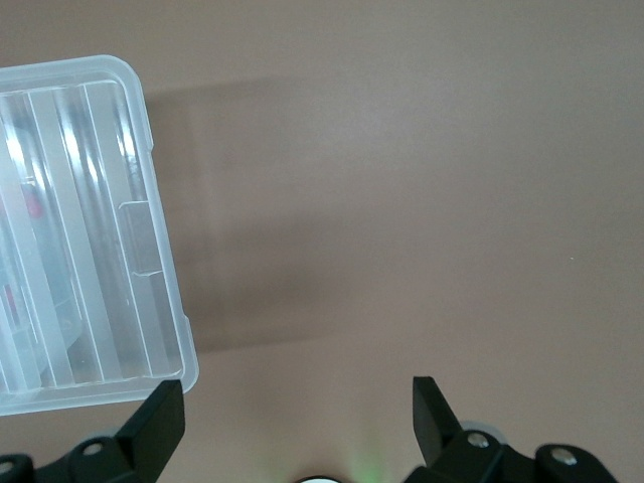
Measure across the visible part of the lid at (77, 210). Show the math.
True span ≈ 39.4 cm
Edge pixels: (60, 61), (100, 403)
Span in pixels = √((100 − 60)² + (403 − 61)²) = 344 px
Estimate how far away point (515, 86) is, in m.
0.573
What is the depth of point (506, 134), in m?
0.587
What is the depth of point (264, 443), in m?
0.692
